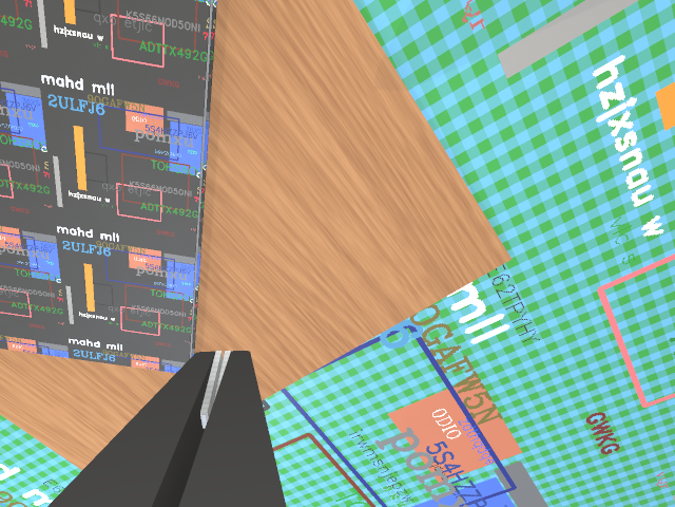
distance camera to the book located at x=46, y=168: 7.2 in
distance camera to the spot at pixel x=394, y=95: 7.5 in
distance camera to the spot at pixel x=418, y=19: 7.1 in
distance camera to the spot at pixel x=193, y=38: 6.4 in
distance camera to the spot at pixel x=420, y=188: 8.3 in
